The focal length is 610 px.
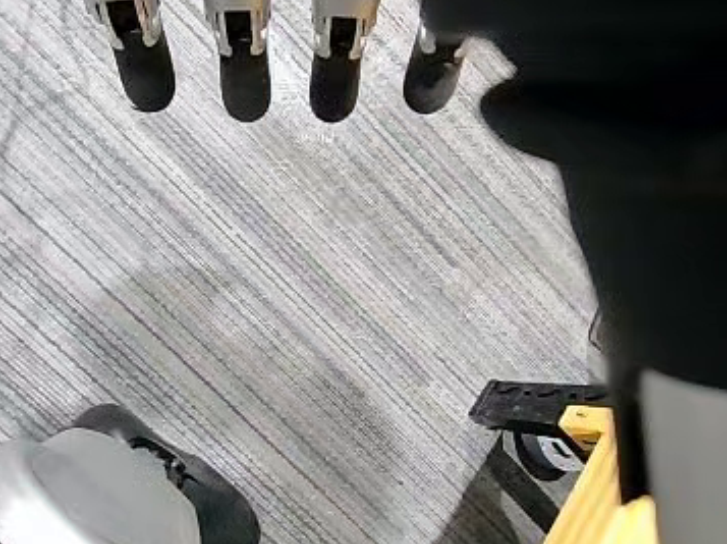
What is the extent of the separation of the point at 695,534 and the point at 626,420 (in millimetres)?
12

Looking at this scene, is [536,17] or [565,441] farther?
[565,441]

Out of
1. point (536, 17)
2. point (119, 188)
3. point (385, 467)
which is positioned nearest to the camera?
point (536, 17)

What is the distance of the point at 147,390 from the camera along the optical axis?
0.522 metres

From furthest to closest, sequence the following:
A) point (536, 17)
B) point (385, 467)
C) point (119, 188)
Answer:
point (385, 467) → point (119, 188) → point (536, 17)

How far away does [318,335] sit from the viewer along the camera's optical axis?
0.605m

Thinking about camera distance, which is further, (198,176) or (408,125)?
(408,125)

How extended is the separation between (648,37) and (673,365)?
0.030 metres

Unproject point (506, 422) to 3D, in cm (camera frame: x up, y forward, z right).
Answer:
(-14.7, 65.0, 13.8)

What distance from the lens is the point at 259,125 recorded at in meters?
0.606

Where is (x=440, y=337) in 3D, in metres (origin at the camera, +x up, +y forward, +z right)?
(-0.067, 0.673, 0.079)

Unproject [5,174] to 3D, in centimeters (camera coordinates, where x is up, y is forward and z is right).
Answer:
(8.3, 48.7, -30.8)

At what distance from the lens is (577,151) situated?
0.055 meters

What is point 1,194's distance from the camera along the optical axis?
484mm

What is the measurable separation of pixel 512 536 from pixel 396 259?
31.1 centimetres

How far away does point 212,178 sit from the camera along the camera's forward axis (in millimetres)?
574

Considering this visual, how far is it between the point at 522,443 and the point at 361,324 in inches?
8.73

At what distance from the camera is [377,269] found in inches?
25.48

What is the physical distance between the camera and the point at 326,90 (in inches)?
6.76

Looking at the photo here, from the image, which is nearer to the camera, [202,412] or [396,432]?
[202,412]

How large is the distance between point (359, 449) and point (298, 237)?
0.212 m

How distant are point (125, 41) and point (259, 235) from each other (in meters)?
0.454

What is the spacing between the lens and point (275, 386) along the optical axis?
57.8 centimetres
